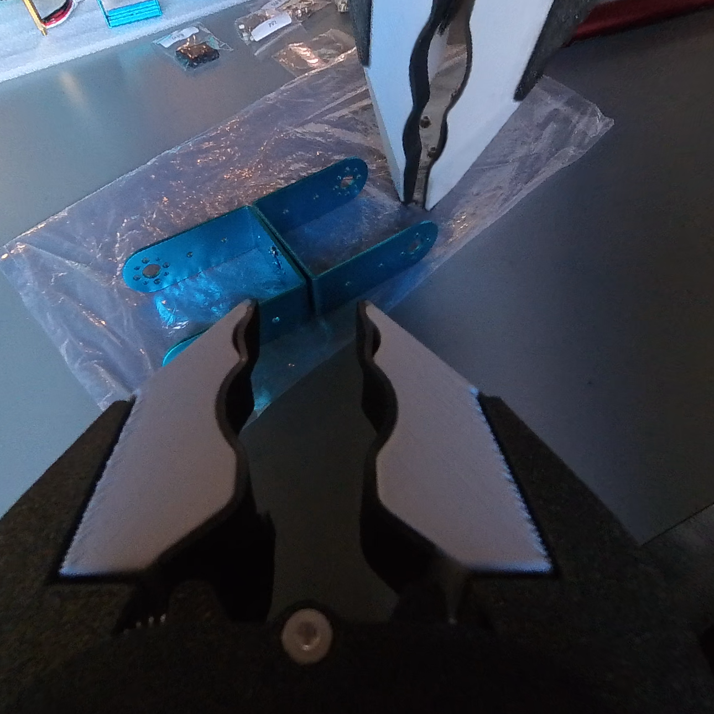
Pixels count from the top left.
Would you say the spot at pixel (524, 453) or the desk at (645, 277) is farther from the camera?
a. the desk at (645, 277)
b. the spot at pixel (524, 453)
a
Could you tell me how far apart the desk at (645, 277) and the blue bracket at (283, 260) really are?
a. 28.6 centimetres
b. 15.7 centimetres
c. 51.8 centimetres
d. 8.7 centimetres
b
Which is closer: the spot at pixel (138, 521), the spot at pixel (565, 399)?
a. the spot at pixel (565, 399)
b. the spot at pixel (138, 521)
b
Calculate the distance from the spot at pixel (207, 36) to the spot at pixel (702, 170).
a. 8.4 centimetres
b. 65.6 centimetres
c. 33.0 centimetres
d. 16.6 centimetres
c
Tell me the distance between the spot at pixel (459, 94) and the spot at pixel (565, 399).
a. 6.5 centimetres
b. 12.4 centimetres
b
